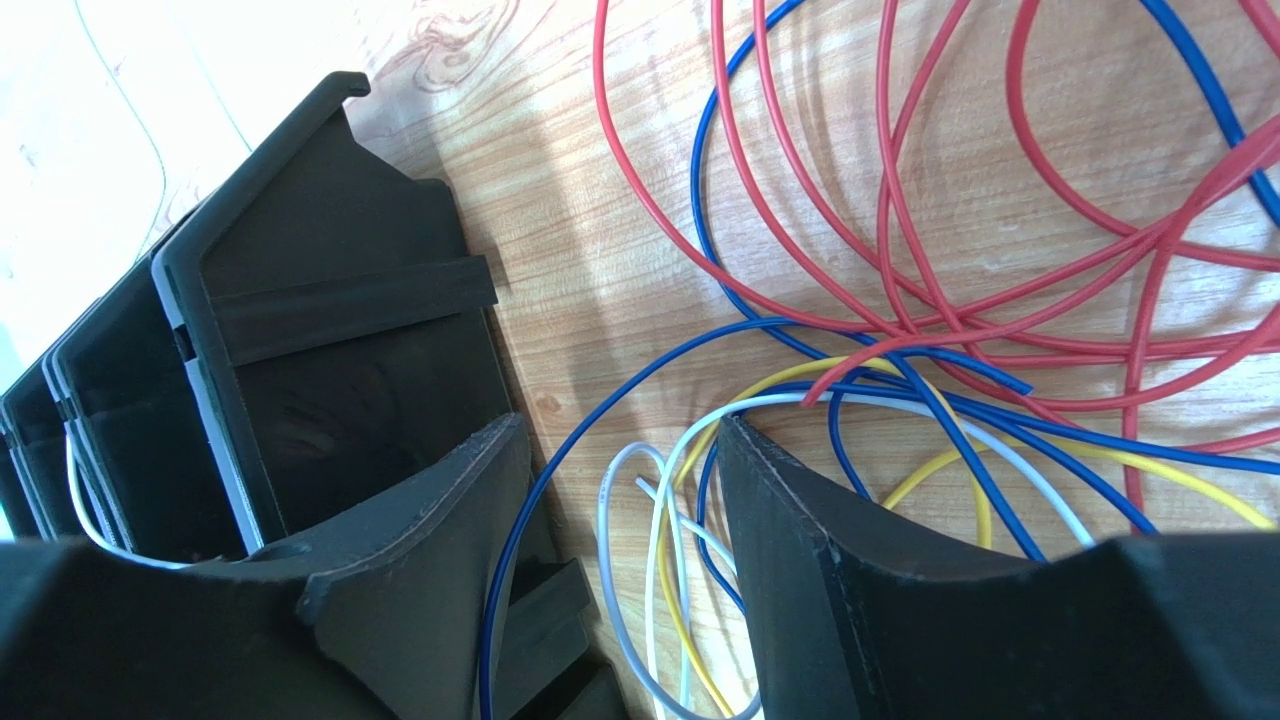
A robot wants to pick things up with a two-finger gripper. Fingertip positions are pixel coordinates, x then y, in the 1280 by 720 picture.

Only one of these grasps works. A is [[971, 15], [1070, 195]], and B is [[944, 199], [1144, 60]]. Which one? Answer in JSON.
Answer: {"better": "B", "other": "slips"}

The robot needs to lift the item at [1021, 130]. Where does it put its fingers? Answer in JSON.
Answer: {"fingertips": [[956, 187], [1138, 101]]}

